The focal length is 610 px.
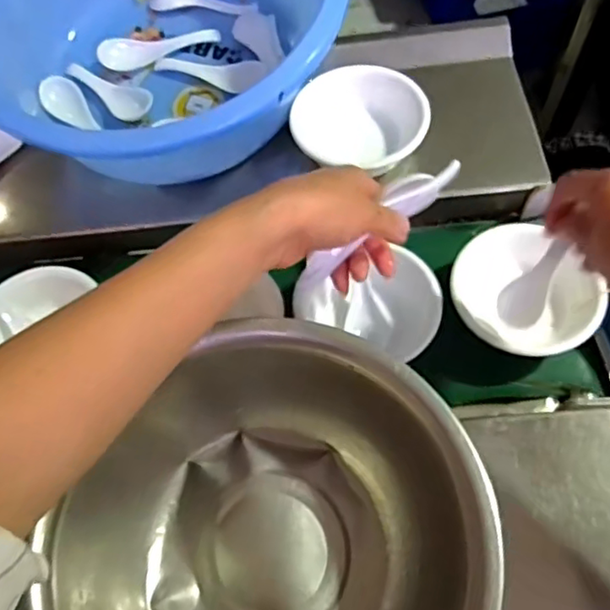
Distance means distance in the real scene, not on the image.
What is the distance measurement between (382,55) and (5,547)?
22.22 inches

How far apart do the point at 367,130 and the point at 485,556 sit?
14.60 inches

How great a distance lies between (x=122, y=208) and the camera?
592 millimetres

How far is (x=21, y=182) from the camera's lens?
1.882 feet

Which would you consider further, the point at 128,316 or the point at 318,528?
the point at 318,528

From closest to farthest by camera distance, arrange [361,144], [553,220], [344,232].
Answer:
[344,232], [553,220], [361,144]

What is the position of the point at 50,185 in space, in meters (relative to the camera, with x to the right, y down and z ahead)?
(-0.242, -0.113, 0.581)

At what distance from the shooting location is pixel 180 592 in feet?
1.29

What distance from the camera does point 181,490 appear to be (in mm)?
417

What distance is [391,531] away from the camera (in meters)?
0.40

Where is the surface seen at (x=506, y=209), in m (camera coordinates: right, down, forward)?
(0.184, -0.087, 0.573)

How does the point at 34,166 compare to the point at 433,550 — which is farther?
the point at 34,166

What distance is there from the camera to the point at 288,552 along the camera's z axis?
40.0 cm

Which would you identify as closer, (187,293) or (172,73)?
(187,293)

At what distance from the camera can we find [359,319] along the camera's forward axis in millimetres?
500

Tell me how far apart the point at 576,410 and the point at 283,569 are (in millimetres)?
232

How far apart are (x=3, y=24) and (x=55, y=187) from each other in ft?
0.49

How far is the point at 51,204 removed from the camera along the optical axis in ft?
1.92

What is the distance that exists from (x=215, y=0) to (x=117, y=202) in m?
0.23

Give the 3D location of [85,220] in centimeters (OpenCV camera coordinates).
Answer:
(-21.2, -8.0, 59.1)

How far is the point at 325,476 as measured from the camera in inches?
16.73

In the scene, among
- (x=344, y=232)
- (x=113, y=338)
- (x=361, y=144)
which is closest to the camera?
(x=113, y=338)

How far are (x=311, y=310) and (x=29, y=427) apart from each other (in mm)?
273
